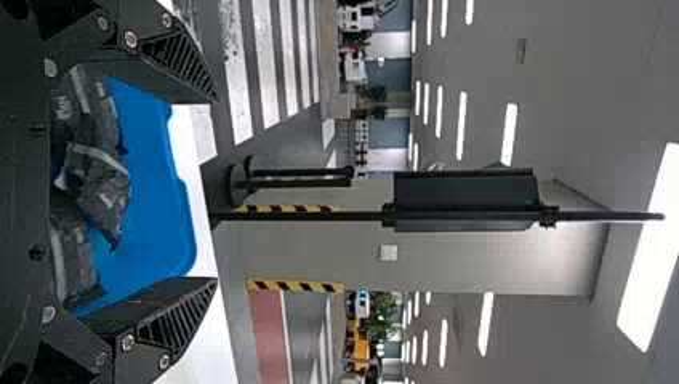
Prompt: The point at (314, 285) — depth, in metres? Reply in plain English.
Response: The camera sees the point at (314, 285) at a depth of 2.821 m.

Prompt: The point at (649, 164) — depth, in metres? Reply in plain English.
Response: The camera sees the point at (649, 164) at a depth of 2.118 m.

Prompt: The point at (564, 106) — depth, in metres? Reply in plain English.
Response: The camera sees the point at (564, 106) at a depth of 3.062 m.

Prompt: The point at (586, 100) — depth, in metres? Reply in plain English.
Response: The camera sees the point at (586, 100) at a depth of 2.747 m.

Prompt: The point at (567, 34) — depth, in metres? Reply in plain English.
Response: The camera sees the point at (567, 34) at a depth of 3.051 m.

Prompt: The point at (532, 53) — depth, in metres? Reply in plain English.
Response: The camera sees the point at (532, 53) at a depth of 3.692 m.

